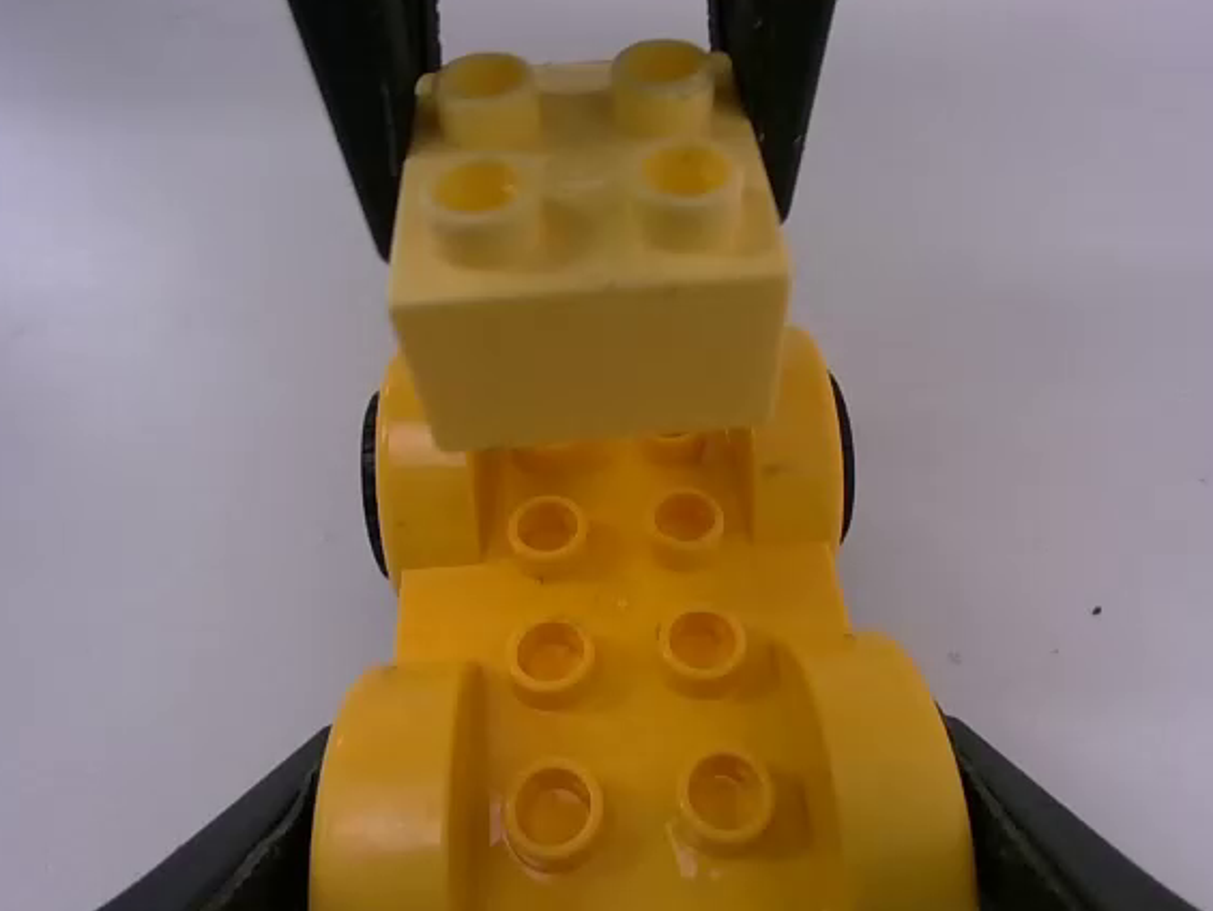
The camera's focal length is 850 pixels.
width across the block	32 mm.
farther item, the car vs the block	The car.
